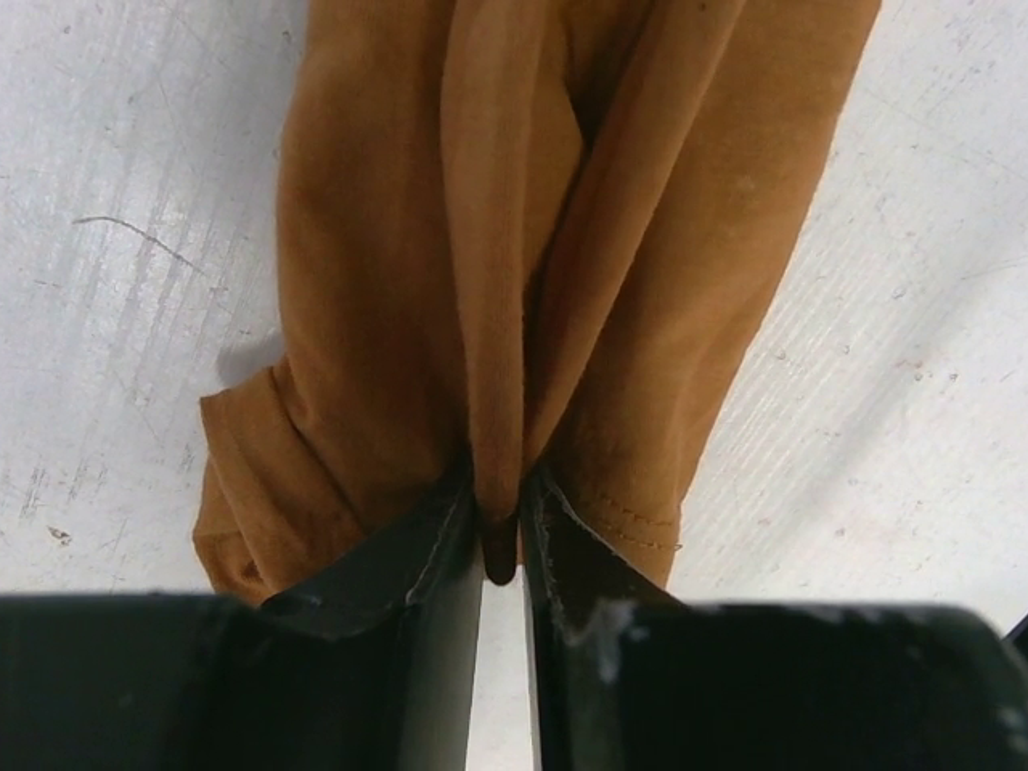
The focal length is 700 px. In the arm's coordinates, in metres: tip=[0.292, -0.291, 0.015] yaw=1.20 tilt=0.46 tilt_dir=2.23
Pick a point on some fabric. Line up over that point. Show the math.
Fabric: at (554, 153)
Going straight down, the gripper lands at: (500, 473)
Offset right in the image: about 0.007 m
Offset up in the image: about 0.068 m
Image right, in the arm's axes = (cos(yaw), sin(yaw)) = (cos(1.20), sin(1.20)) = (0.362, 0.932)
Image up, in the arm's axes = (-sin(yaw), cos(yaw)) = (-0.932, 0.362)
Move = offset right * image right + offset up * image up = 0.007 * (0.362, 0.932) + 0.068 * (-0.932, 0.362) = (-0.061, 0.031) m
Goal = tip + move = (0.292, -0.291) + (-0.061, 0.031) = (0.231, -0.260) m
Length of the move = sqrt((-0.061)^2 + 0.031^2) = 0.068 m
Already lined up (within 0.02 m)? 0.068 >= 0.02, so no
